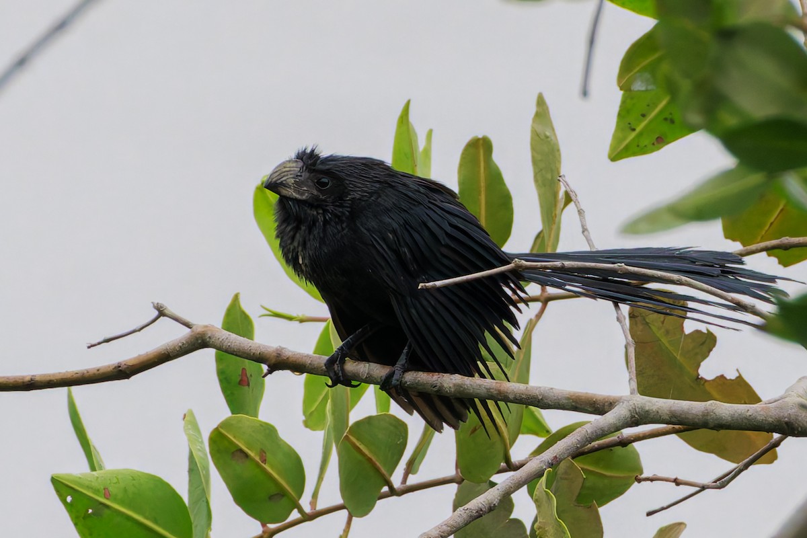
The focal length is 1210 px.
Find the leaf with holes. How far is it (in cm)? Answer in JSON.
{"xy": [686, 382], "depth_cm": 77.4}
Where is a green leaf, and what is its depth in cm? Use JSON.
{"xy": [545, 171], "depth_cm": 81.5}
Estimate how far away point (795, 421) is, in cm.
61.3
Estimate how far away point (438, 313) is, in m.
0.79
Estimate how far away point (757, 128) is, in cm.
35.8
